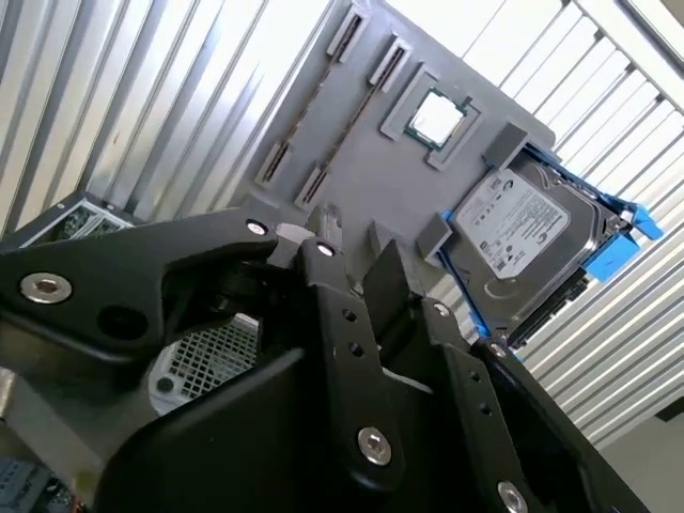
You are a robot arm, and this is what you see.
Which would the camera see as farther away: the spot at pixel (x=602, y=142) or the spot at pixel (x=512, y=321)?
For the spot at pixel (x=602, y=142) versus the spot at pixel (x=512, y=321), the deeper object is the spot at pixel (x=602, y=142).
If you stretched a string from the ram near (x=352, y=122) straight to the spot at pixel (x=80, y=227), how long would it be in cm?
A string stretched from the ram near (x=352, y=122) to the spot at pixel (x=80, y=227) would measure 22.6 centimeters.
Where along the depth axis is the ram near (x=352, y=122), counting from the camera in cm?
The distance between the lens and the ram near (x=352, y=122) is 32.9 centimeters.
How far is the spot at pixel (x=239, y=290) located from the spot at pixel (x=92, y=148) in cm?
The spot at pixel (x=239, y=290) and the spot at pixel (x=92, y=148) sit about 31.3 centimeters from each other.
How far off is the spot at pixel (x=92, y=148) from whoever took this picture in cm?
In camera coordinates, the spot at pixel (x=92, y=148) has a depth of 34.1 centimeters.
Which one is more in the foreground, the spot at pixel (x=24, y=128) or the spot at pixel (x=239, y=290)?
From the camera's viewpoint, the closer of the spot at pixel (x=24, y=128) and the spot at pixel (x=239, y=290) is the spot at pixel (x=239, y=290).
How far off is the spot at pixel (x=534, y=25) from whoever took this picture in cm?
The z-distance from the camera to the spot at pixel (x=534, y=25) is 31.2 centimeters.
